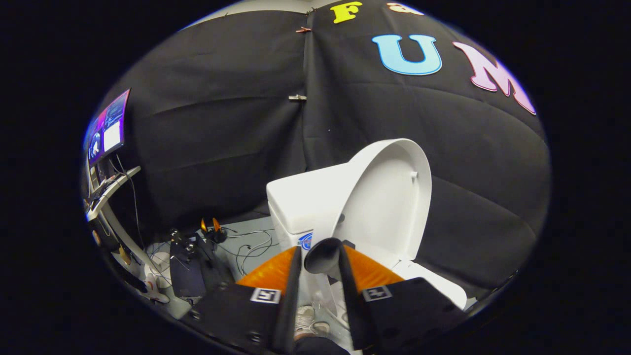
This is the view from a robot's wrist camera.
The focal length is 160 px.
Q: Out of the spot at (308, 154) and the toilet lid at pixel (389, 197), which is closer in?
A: The toilet lid at pixel (389, 197)
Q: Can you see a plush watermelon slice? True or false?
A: False
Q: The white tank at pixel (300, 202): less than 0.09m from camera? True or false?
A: False
